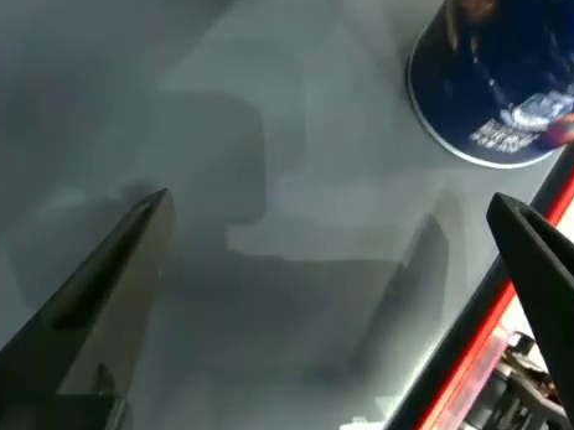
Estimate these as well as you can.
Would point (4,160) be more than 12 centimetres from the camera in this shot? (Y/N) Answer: Y.
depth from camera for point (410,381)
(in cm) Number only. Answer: 13.0
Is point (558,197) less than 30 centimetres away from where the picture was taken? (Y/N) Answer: Y.
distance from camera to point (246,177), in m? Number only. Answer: 0.146
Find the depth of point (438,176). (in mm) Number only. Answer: 146
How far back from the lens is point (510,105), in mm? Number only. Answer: 117
